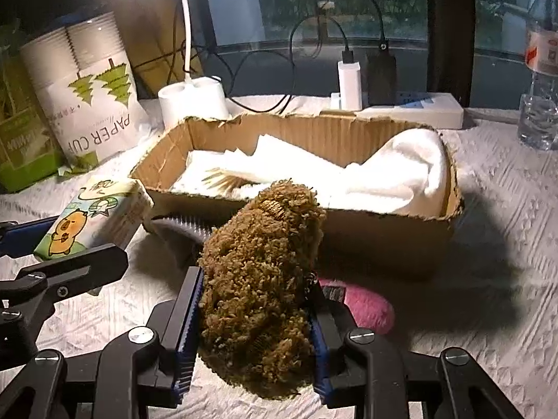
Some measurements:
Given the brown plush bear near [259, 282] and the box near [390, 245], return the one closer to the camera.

The brown plush bear is nearer the lens.

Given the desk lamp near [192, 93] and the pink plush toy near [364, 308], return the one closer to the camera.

The pink plush toy is nearer the lens.

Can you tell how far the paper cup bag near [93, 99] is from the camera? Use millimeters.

Close to 386 mm.

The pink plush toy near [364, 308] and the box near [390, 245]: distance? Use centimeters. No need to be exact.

Around 5 cm.

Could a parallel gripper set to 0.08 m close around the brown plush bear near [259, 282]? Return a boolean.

true

